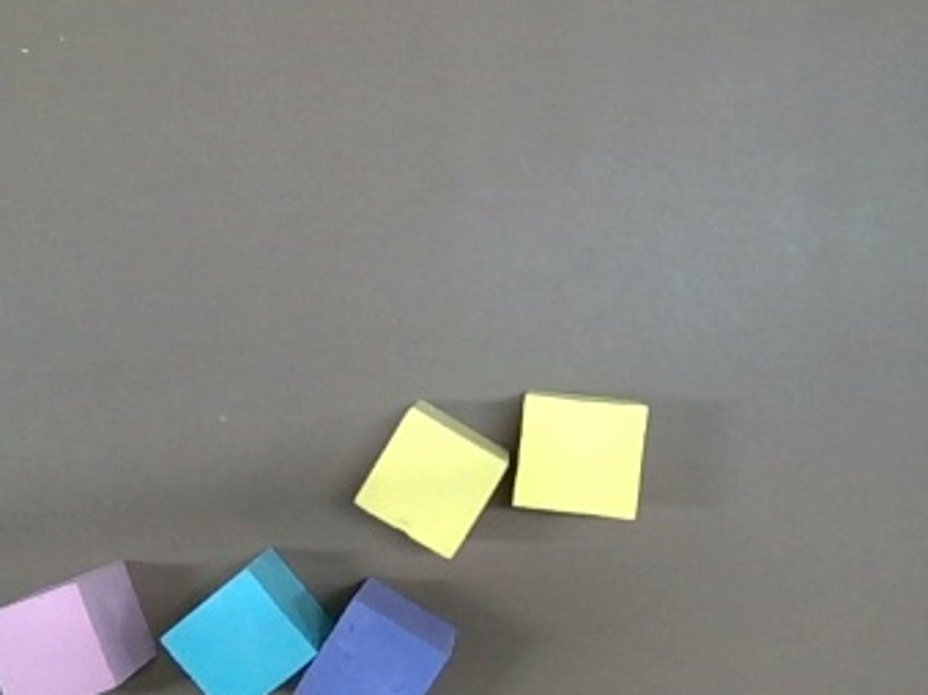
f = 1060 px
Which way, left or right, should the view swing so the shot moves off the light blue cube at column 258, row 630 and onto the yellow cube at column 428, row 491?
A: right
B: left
A
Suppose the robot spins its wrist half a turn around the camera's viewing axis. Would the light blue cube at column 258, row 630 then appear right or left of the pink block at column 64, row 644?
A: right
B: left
B
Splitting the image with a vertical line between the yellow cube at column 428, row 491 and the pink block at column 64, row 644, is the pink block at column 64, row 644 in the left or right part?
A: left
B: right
A
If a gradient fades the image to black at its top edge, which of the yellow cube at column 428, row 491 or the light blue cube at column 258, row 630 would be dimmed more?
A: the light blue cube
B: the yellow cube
B
